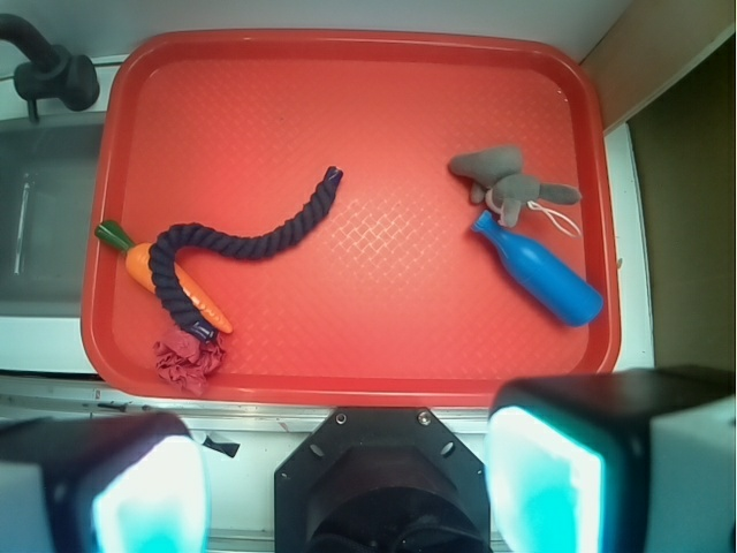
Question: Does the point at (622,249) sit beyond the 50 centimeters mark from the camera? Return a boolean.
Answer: False

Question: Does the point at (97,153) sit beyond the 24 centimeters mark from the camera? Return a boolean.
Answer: True

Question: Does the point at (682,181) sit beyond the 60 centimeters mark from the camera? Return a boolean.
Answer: False

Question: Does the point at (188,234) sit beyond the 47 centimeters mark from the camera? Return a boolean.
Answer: False

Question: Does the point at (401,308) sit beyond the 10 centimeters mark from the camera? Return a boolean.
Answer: True

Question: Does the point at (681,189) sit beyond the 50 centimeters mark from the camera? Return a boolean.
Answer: False

